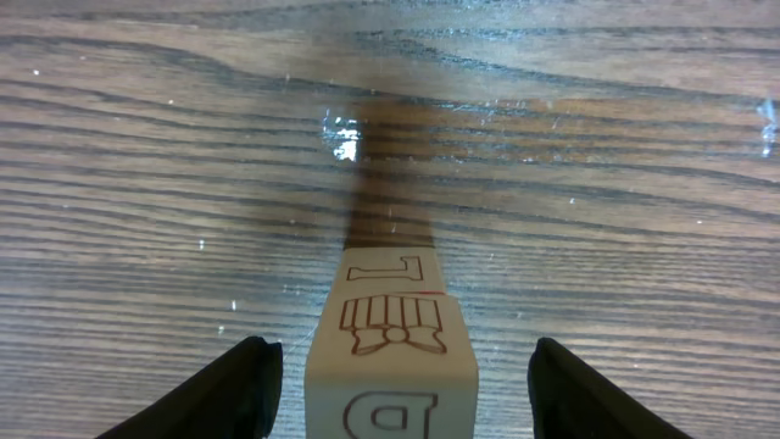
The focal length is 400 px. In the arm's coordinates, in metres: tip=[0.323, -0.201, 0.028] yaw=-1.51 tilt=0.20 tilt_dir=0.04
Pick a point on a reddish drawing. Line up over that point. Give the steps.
Reddish drawing: pixel (385, 318)
Where the gripper would land: (387, 360)
Error right in the picture ≈ 0.000 m
Error up in the picture ≈ 0.015 m
Picture right, in the arm's axes = (cos(yaw), sin(yaw)) = (cos(-1.51), sin(-1.51)) = (0.061, -0.998)
Picture up, in the arm's axes = (-sin(yaw), cos(yaw)) = (0.998, 0.061)
Move = error right × picture right + error up × picture up = 0.000 × (0.061, -0.998) + 0.015 × (0.998, 0.061) = (0.015, 0.001) m
New position = tip + move = (0.323, -0.201) + (0.015, 0.001) = (0.338, -0.200) m
Length of the move = √(0.015² + 0.001²) = 0.015 m
Already lined up (within 0.02 m)? 0.015 < 0.02, so yes
